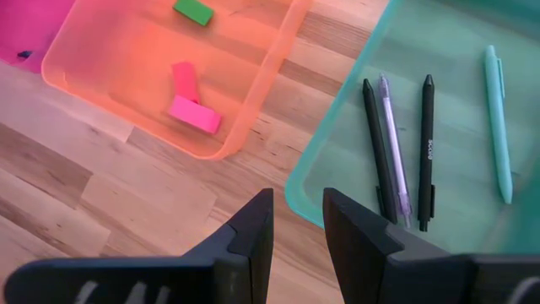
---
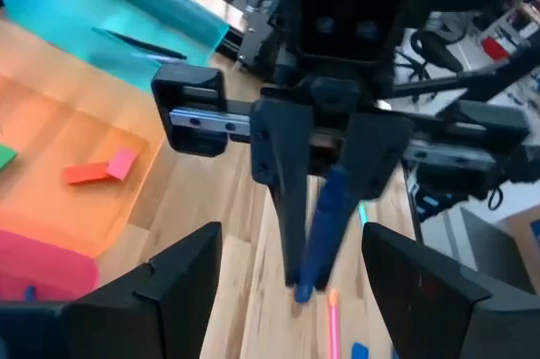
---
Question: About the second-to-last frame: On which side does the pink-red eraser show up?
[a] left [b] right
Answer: a

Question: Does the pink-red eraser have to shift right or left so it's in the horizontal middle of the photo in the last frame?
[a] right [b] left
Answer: a

